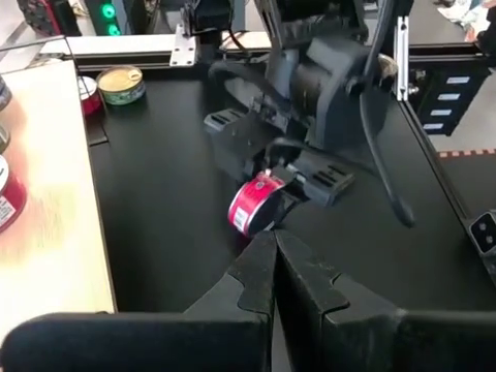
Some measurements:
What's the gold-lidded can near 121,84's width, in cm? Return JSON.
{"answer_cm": 8.1}
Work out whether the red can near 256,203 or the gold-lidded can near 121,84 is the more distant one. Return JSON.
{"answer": "gold-lidded can"}
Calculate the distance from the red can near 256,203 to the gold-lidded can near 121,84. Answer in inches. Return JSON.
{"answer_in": 17.7}
